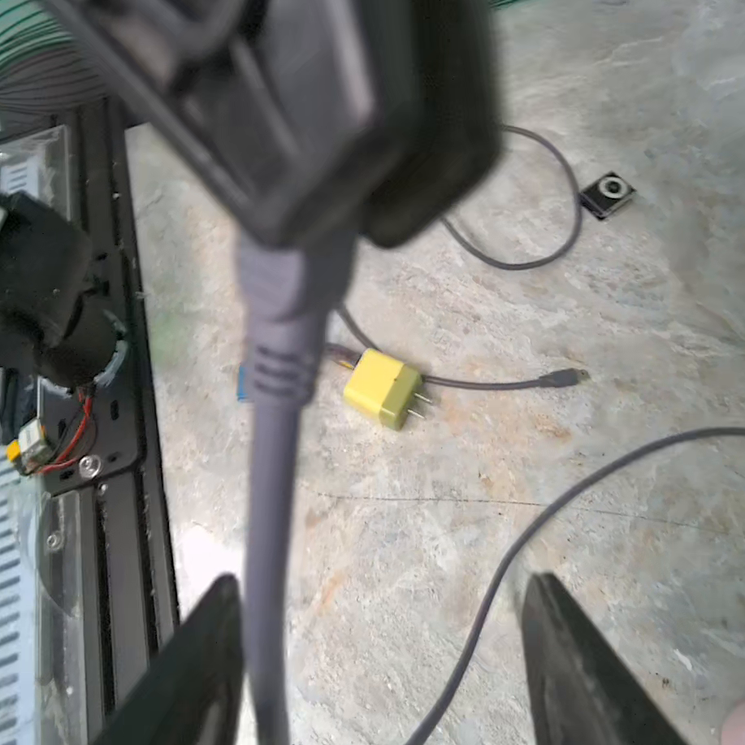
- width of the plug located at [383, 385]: 1.9 inches
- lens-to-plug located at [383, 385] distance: 15.7 inches
